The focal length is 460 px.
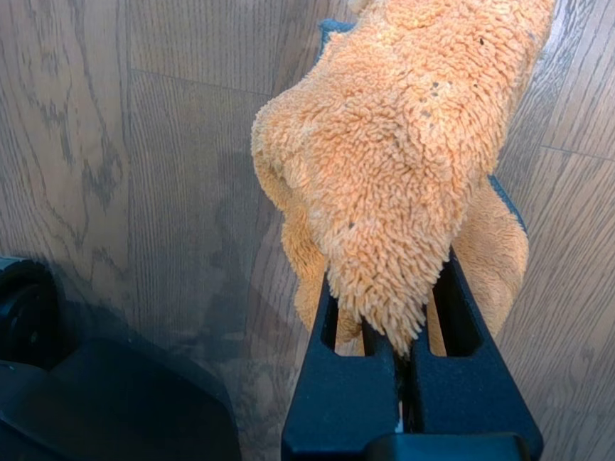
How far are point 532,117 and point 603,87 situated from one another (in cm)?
6.9

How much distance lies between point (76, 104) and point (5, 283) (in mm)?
182

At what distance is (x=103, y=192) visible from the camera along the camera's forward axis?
0.480 meters

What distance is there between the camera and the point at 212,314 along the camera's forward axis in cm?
53.3

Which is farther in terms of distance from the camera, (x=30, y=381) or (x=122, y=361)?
(x=122, y=361)

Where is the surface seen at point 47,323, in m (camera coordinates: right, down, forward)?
(-0.285, 0.102, 0.522)

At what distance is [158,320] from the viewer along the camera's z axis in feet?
1.784

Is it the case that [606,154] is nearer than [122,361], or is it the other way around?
[606,154]

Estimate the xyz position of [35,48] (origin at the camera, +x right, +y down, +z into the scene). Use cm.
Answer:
(-24.4, -16.4, 42.5)

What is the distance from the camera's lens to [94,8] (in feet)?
1.330

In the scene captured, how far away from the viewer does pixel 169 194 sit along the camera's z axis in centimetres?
47.5

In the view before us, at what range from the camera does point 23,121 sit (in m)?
0.455

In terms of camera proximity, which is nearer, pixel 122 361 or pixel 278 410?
pixel 122 361

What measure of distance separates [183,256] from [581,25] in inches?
17.55

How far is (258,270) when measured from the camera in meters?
0.505

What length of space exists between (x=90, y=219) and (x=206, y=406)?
0.250 metres

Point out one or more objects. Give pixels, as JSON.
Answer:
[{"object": "orange fuzzy cloth", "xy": [404, 128]}]

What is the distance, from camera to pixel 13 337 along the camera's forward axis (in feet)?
1.515
